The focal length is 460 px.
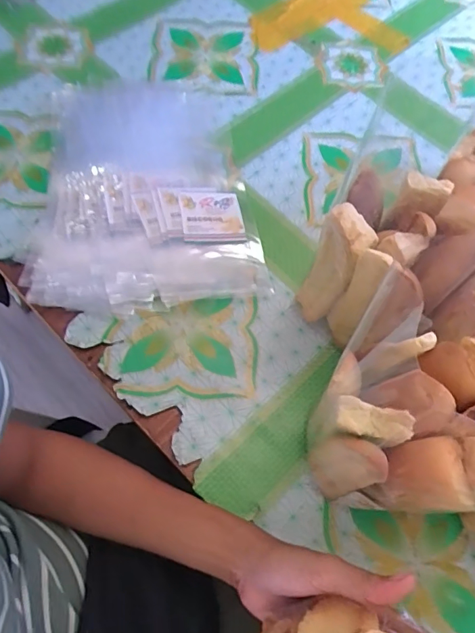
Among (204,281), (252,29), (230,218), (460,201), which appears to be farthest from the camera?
(252,29)

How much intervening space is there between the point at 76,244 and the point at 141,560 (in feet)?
0.98

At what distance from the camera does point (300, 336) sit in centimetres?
46.8

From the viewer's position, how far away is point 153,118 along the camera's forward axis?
577 millimetres

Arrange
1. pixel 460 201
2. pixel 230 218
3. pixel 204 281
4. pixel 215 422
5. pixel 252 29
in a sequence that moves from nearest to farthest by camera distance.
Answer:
1. pixel 460 201
2. pixel 215 422
3. pixel 204 281
4. pixel 230 218
5. pixel 252 29

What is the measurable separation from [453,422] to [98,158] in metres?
0.49

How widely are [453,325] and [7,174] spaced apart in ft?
1.61

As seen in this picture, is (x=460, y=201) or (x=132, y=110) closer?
(x=460, y=201)

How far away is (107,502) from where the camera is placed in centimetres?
37.9

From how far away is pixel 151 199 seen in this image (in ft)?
1.68

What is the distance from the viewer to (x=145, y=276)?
18.03 inches

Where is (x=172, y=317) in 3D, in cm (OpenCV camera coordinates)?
(-6.5, 0.1, 46.2)

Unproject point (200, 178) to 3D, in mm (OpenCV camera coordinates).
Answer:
(-44, -165, 551)

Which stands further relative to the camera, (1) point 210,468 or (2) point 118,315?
(2) point 118,315

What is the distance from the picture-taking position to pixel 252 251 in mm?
511

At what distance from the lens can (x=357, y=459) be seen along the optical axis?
11.81 inches

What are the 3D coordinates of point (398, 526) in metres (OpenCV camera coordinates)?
(0.135, 0.176, 0.386)

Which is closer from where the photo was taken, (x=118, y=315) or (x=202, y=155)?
(x=118, y=315)

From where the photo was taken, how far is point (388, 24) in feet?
2.35

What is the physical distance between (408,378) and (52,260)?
34.3 centimetres

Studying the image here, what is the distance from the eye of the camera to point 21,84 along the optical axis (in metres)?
0.57

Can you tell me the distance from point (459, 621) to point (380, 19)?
794 millimetres

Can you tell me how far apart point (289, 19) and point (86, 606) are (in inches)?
31.61
